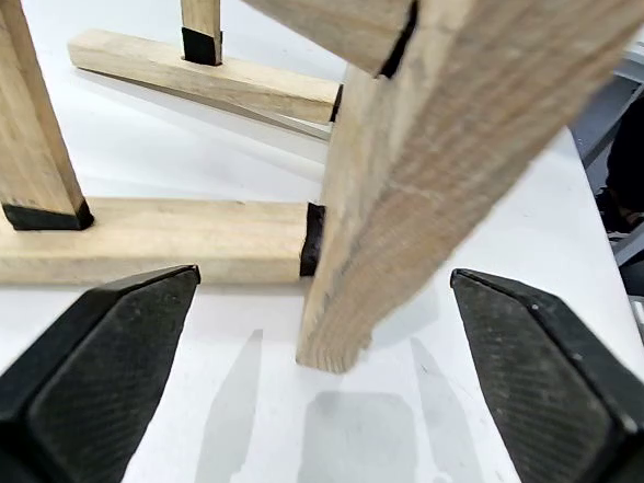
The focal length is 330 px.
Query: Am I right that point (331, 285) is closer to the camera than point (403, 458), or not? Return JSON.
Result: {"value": true}
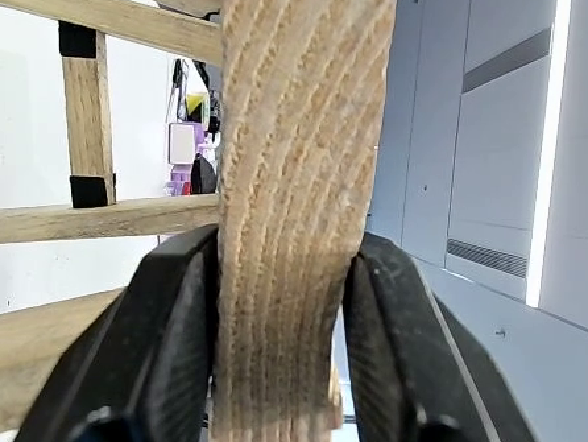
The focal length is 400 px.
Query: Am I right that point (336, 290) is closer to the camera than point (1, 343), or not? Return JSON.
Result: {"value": true}
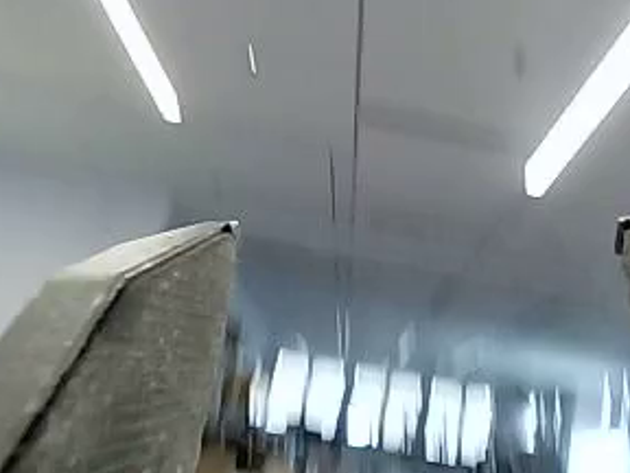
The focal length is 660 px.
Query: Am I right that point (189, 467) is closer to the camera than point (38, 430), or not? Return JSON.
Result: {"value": false}
